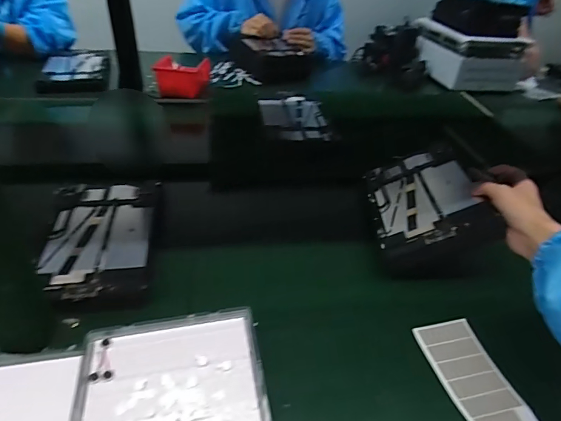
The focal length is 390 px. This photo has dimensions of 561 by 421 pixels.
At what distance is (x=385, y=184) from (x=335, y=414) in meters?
0.396

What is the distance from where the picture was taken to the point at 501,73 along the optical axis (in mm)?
1121

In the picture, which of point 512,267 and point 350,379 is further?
point 512,267

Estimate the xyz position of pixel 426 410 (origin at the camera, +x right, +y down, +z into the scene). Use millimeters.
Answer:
(146, 200, 396)

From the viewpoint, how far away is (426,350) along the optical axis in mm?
454

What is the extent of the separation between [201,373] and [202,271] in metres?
0.179

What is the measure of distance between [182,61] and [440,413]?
4.292 feet

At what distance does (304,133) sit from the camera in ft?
2.603

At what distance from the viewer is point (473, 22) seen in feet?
3.635

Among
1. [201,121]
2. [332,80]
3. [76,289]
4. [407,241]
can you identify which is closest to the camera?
[76,289]

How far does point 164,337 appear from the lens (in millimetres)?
404

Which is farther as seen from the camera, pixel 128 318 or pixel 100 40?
pixel 100 40

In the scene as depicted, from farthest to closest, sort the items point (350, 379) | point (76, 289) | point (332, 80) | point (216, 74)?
point (332, 80), point (216, 74), point (76, 289), point (350, 379)

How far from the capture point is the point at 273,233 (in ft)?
2.396

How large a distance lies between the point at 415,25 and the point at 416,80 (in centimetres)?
23.8

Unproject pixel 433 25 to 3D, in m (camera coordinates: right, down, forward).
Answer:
(0.479, -0.579, 1.240)

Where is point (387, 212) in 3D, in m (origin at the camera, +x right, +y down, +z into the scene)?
(0.163, 0.002, 0.605)

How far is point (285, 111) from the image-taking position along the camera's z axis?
870 mm

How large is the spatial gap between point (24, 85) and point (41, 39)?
0.185 meters

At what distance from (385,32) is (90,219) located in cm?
132.0

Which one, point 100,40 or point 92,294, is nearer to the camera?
point 92,294

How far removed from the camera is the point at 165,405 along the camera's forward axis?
1.149 feet

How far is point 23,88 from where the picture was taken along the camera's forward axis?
1.217 meters
